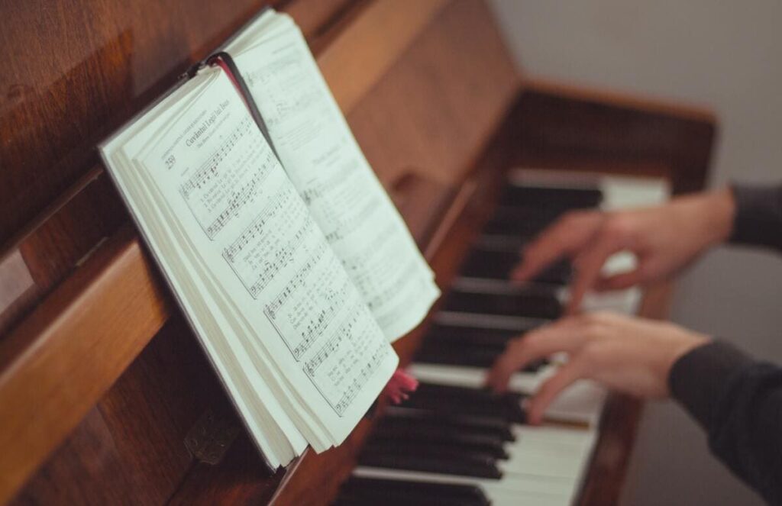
- depth to the black piano key at [430, 462]: 0.843 m.
- the point at [510, 320] distance from lens: 1.014 m.
- distance camera to the sheet music page at [270, 257]: 0.696 m.
- depth margin the point at [651, 126] over the point at [730, 359]: 0.352 m.
- distance the point at [730, 359] to the open hymnal book at [273, 238]: 0.327 m.
- spatial distance the sheet music page at [270, 257] to the black piano key at [430, 462]: 0.205 m.
- depth reading for the open hymnal book: 0.699 m.
